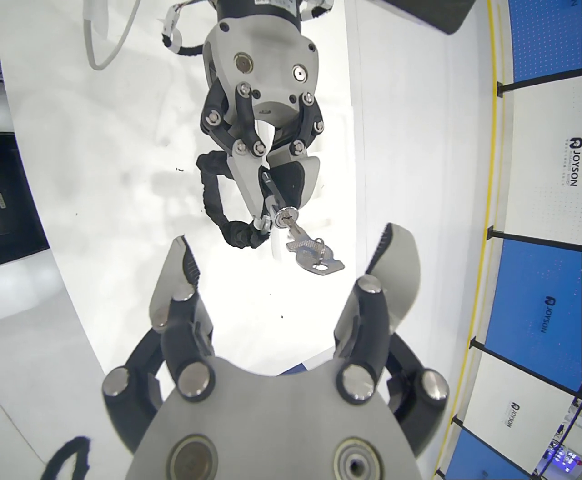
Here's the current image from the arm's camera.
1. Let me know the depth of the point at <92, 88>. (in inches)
11.7
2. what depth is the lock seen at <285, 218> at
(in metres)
0.156
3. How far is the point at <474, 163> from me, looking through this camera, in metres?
1.957
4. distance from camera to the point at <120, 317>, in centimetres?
37.1
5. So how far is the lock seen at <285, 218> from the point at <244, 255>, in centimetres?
31.2
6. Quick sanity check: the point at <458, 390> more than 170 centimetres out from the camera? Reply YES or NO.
YES
